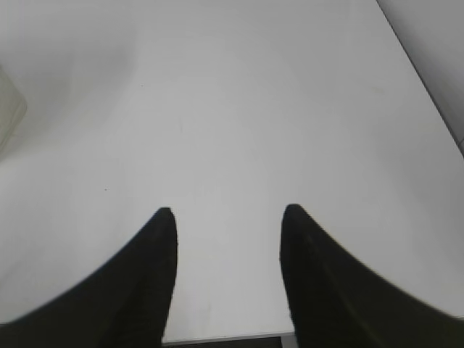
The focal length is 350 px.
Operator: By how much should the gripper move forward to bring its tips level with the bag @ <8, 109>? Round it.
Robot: Approx. 33 cm.
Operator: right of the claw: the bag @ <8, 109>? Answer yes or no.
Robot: No.
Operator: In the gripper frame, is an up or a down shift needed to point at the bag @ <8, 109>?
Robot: Down.
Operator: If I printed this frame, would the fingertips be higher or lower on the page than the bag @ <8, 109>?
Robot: Lower.
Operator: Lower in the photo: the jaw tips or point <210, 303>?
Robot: Point <210, 303>.
